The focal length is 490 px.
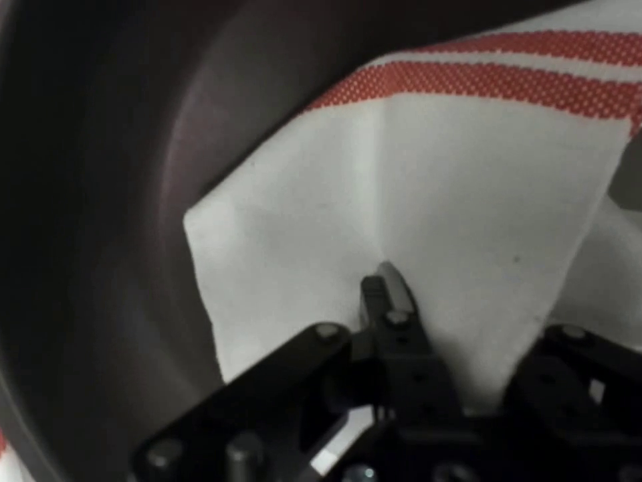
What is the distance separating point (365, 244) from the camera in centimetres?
15.7

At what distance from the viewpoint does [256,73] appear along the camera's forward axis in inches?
6.49

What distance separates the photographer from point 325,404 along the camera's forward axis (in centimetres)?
12.0

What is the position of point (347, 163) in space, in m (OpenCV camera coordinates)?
(0.008, -0.025, 0.157)

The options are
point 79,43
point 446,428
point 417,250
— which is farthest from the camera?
point 417,250

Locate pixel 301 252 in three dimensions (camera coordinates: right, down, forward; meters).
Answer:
(-0.006, 0.004, 0.166)

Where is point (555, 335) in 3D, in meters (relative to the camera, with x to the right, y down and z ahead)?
(0.059, 0.023, 0.123)

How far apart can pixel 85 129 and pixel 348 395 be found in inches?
3.84

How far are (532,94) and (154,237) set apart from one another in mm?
124

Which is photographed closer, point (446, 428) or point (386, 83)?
point (446, 428)

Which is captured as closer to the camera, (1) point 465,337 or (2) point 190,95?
(1) point 465,337

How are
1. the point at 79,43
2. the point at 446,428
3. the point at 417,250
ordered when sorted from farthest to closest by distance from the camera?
the point at 417,250 → the point at 79,43 → the point at 446,428

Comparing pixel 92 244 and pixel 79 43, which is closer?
pixel 79 43

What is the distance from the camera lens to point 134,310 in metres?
0.164

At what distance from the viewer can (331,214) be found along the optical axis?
0.161 meters

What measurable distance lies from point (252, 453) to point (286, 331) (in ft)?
0.274

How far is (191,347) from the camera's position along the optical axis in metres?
0.183

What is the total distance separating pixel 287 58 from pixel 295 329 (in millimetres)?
91

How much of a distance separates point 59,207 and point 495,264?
0.115m

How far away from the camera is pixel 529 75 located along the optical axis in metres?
0.130

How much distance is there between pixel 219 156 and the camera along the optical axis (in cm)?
17.1

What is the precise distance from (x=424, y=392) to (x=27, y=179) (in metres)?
0.104

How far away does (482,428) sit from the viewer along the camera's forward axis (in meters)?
0.090
